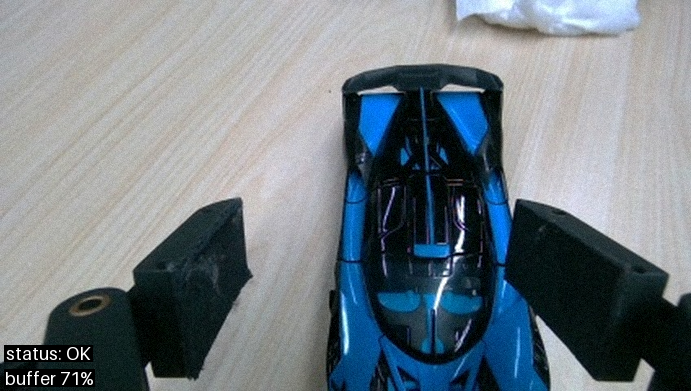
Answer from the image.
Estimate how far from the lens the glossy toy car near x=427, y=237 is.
0.124 m
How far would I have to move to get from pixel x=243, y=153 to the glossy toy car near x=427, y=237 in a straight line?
0.108 m
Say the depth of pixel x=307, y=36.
0.228 m
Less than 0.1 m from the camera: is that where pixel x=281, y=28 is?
No
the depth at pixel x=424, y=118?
0.146 m
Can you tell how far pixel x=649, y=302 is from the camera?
0.062 m
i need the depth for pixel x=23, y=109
0.218 m
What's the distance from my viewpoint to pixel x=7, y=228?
0.176 m
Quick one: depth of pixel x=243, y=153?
0.185 m
